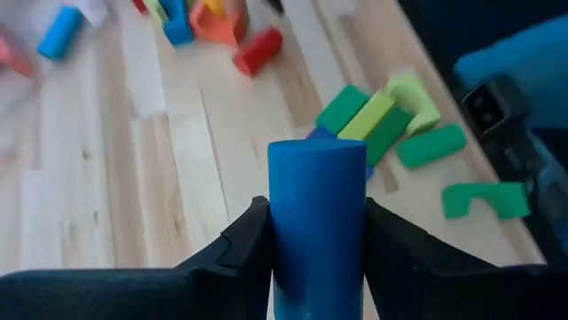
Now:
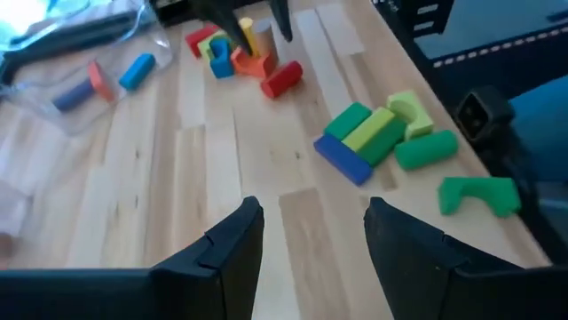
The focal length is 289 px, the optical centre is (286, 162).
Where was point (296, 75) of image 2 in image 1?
[276, 45]
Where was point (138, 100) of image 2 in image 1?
[70, 75]
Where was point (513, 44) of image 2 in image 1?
out of view
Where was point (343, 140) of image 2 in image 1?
[339, 134]
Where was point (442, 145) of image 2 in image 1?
[449, 142]
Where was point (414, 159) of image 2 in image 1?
[418, 158]
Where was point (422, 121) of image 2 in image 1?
[427, 113]
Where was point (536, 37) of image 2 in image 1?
out of view
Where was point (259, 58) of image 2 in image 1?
[226, 18]
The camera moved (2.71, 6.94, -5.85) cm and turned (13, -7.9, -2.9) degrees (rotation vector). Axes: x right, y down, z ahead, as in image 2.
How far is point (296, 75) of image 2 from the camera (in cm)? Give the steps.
Same point in image 1: (276, 45)
Lens distortion: small
With the camera's turn undone = (276, 45) rotated by (-13, 7.9, 2.9) degrees = (320, 116)
Shift in y = 116 - 75 = 41 px
Pixels from centre = 116 - 162 = -46 px
Depth = (focal length * move down - pixels from centre * move ahead) / shift = (289 * 6.94 - (-46) * (-5.85)) / 41 = (2005.66 - 269.1) / 41 = 1736.56 / 41 = 42.4 cm
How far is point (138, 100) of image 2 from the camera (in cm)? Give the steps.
Same point in image 1: (70, 75)
Lens distortion: small
With the camera's turn undone = (70, 75) rotated by (-13, 7.9, 2.9) degrees = (136, 139)
Shift in y = 139 - 100 = 39 px
Pixels from centre = 139 - 162 = -23 px
Depth = (focal length * move down - pixels from centre * move ahead) / shift = (289 * 6.94 - (-23) * (-5.85)) / 39 = (2005.66 - 134.55) / 39 = 1871.11 / 39 = 48.0 cm
